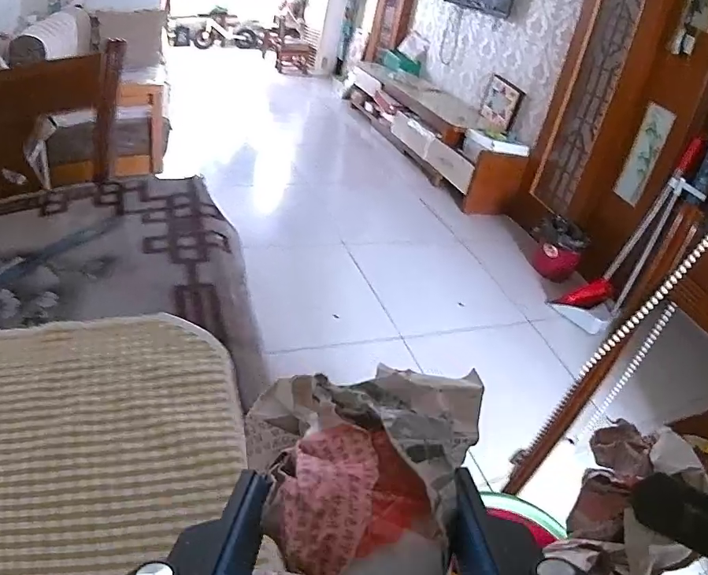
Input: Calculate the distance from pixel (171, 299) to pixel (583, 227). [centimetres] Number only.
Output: 224
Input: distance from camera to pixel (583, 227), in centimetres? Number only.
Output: 223
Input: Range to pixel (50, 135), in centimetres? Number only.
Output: 167
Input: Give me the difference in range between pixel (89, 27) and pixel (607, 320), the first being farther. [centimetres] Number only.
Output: 65
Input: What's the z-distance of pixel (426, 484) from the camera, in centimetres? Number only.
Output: 9
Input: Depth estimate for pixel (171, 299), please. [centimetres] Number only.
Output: 46
